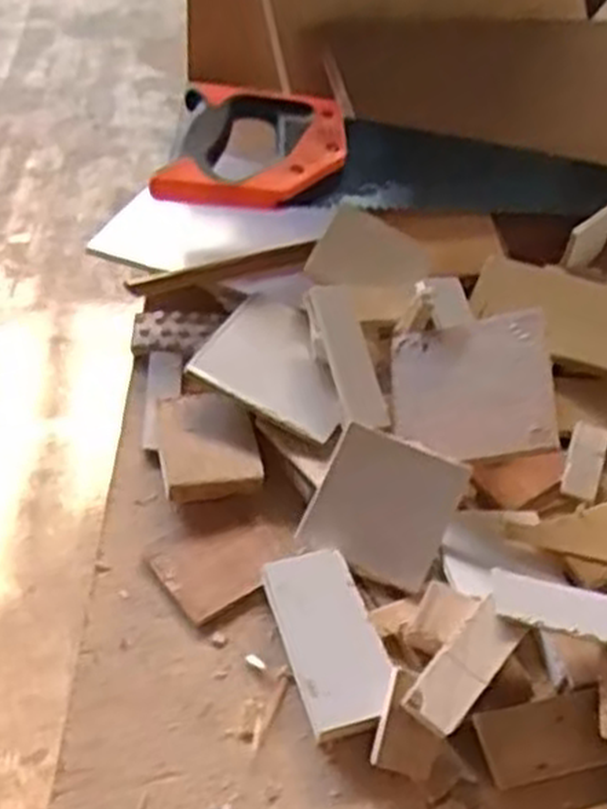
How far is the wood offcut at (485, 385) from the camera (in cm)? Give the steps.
Edges: (391, 385), (553, 385)
True span ~ 10.2 cm
Span in pixels = 553 - 391 = 162 px
Focal length ~ 950 px
Depth = focal length * true span / span in pixels = 950 * 10.2 / 162 = 59.8 cm
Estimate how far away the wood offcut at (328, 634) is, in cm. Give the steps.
Edges: (301, 554), (361, 730)
True span ~ 10.1 cm
Span in pixels = sqrt((361 - 301)**2 + (730 - 554)**2) = 186 px
Depth = focal length * true span / span in pixels = 950 * 10.1 / 186 = 51.6 cm
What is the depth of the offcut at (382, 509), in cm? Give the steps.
Edges: (411, 443), (355, 573)
True span ~ 8.4 cm
Span in pixels = sqrt((411 - 355)**2 + (573 - 443)**2) = 142 px
Depth = focal length * true span / span in pixels = 950 * 8.4 / 142 = 56.2 cm
